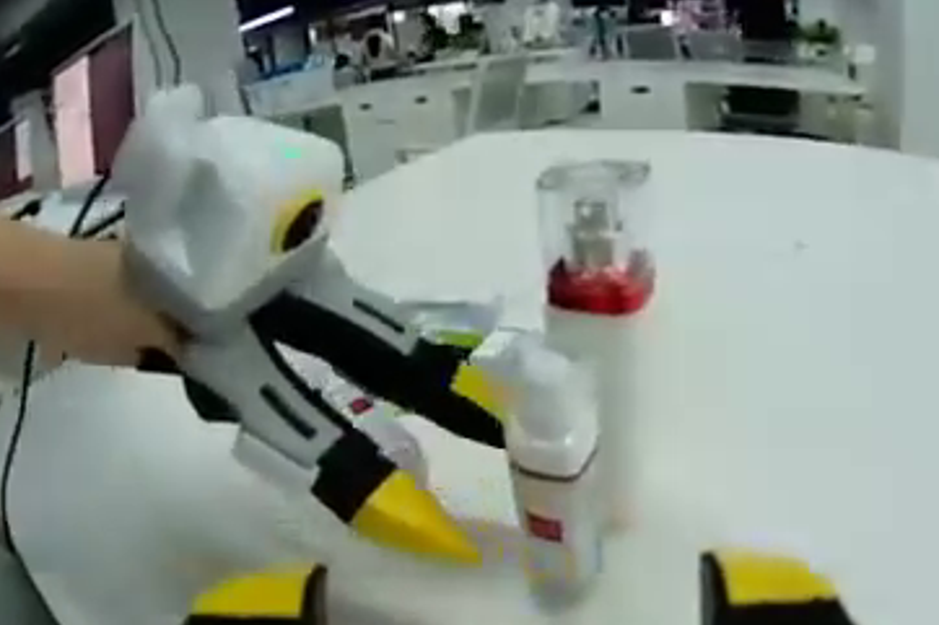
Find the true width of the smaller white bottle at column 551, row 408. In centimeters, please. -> 2.9 cm
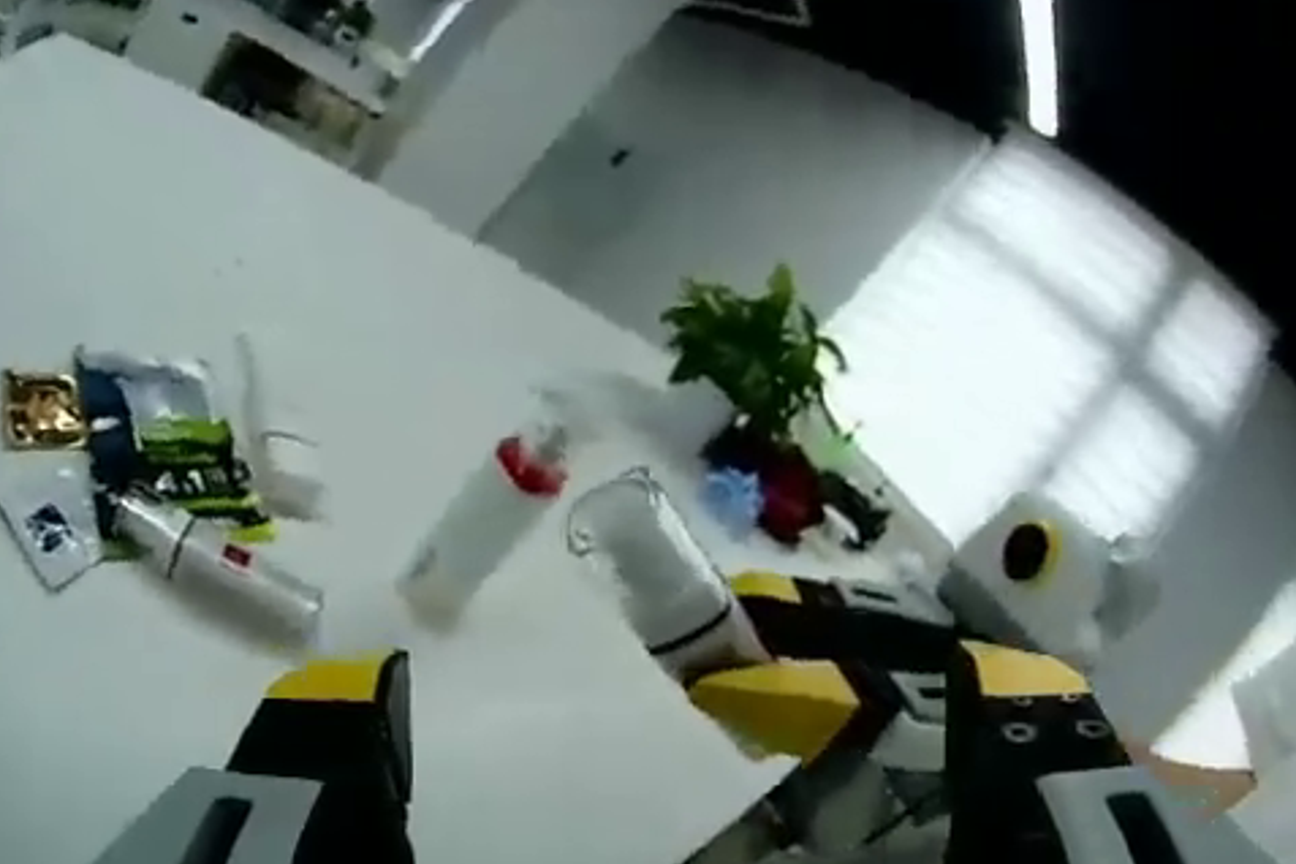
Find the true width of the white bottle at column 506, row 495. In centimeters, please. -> 4.6 cm
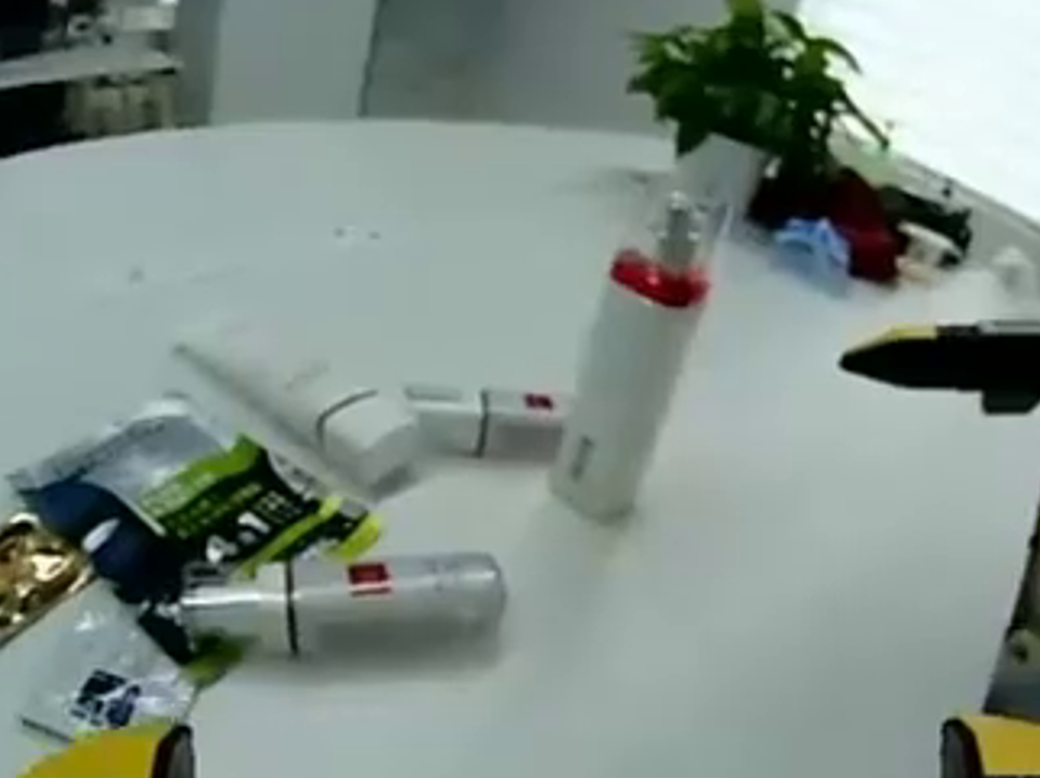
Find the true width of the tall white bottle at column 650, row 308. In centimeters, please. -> 4.1 cm
